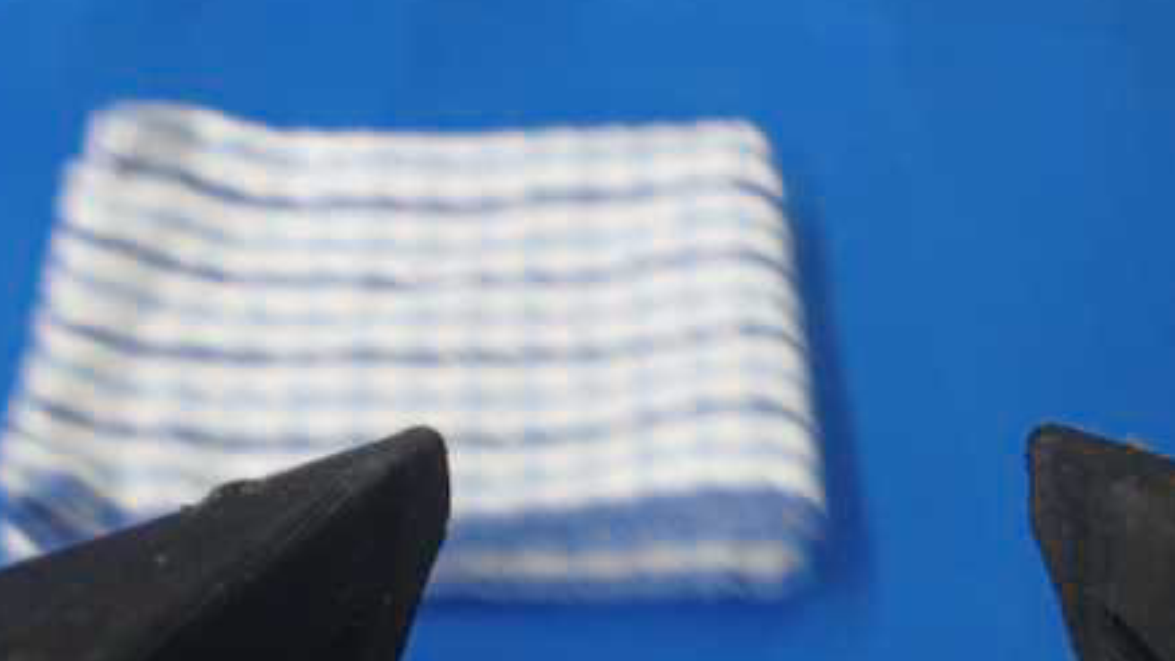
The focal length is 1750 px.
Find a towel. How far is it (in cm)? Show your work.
Pixel: (571, 299)
Opposite edges: (31, 341), (808, 366)
Span in the image = √((808 − 31)² + (366 − 341)²) = 777 px
Real span ≈ 17.3 cm
Distance = focal length × real span ÷ span in the image = 1750 × 17.3 ÷ 777 = 39.0 cm
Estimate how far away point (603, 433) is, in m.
0.385
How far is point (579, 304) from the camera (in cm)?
41.7
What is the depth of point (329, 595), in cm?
12.3
